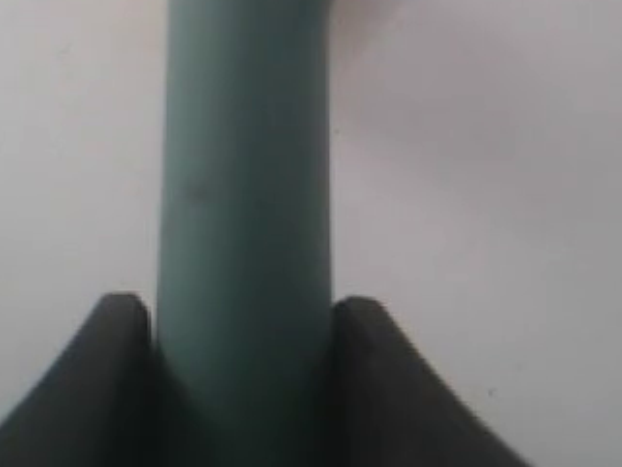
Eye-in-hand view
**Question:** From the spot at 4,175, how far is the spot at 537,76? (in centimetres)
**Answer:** 18.9

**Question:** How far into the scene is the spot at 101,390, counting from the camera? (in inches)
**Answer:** 3.7

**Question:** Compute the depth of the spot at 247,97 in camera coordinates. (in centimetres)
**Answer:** 10.0

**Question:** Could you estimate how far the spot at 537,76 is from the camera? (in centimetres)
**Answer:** 32.8

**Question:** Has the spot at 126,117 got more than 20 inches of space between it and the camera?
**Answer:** no

